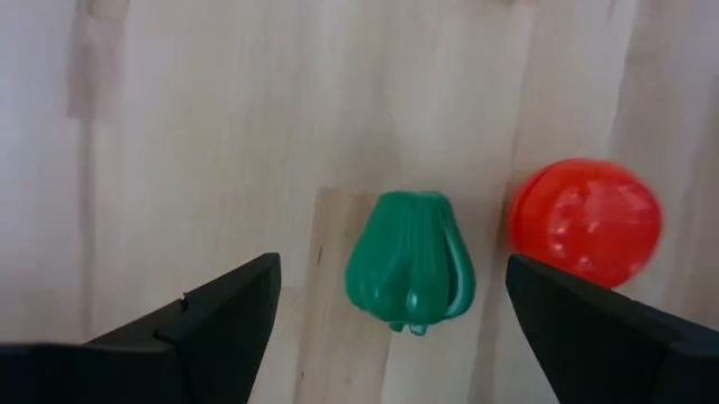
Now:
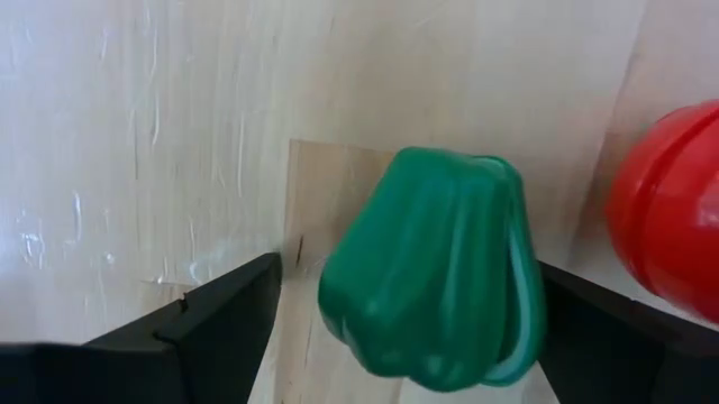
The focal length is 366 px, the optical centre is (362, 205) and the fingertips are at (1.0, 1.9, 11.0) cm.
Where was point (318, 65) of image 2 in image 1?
[333, 145]
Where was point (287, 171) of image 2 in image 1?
[313, 207]
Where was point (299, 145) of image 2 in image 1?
[321, 190]
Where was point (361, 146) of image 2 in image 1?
[360, 190]
